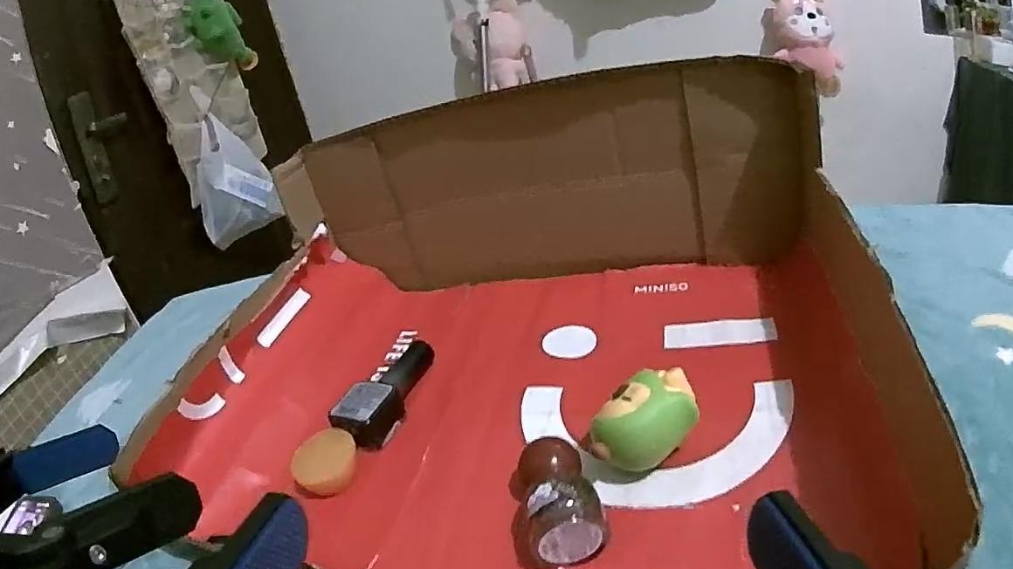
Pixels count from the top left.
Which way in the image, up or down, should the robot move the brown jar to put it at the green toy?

up

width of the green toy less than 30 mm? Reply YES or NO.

NO

